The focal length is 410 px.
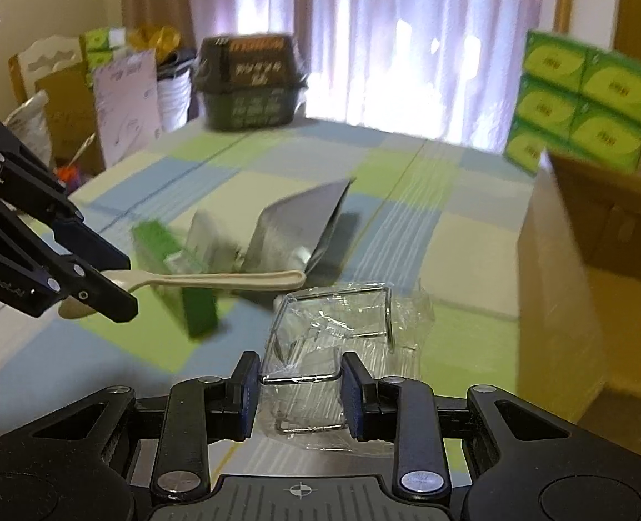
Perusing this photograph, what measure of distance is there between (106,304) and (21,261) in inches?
2.56

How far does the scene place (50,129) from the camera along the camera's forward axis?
1126 millimetres

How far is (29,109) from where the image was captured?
94.6 centimetres

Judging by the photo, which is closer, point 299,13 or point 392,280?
point 392,280

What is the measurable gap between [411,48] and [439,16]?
0.565 feet

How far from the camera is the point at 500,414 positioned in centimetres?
8.3

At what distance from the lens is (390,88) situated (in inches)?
60.48

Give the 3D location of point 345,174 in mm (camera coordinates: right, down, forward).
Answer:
(37, -127, 606)

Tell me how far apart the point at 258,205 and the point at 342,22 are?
1250 millimetres

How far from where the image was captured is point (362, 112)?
1623 millimetres

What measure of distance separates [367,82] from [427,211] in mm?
1202

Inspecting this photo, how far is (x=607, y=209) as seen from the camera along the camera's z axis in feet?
1.297

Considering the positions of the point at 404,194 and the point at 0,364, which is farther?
the point at 404,194

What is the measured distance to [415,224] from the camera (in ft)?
1.642

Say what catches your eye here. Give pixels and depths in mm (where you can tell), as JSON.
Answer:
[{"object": "spoon", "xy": [218, 278]}, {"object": "cardboard box", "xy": [622, 266], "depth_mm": 420}]

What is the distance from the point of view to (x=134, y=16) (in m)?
1.633

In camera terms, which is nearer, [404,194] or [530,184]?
[404,194]

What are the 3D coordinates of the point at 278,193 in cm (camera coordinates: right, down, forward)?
(-5.5, -8.9, 54.8)
